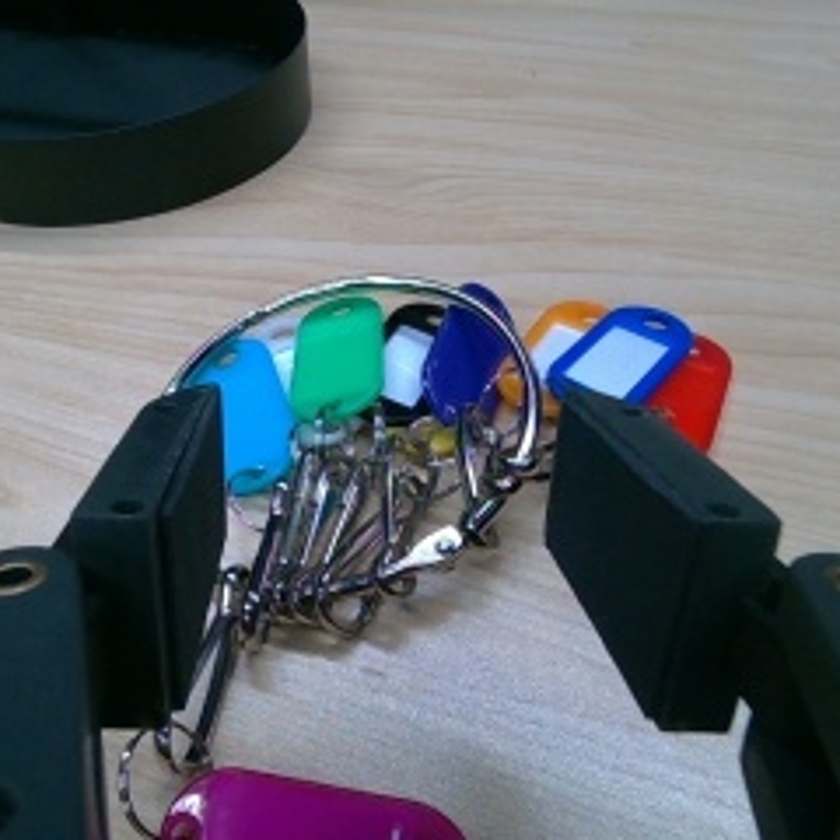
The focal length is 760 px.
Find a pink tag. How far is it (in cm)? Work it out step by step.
Location: (239, 803)
Edge pixels: (173, 805), (428, 805)
Size in pixels = 428 - 173 = 255 px
True size ≈ 3.9 cm
Depth = focal length * true size / size in pixels = 760 * 3.9 / 255 = 11.6 cm
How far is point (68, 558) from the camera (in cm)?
7.2
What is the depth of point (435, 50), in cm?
32.9
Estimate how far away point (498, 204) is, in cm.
24.1
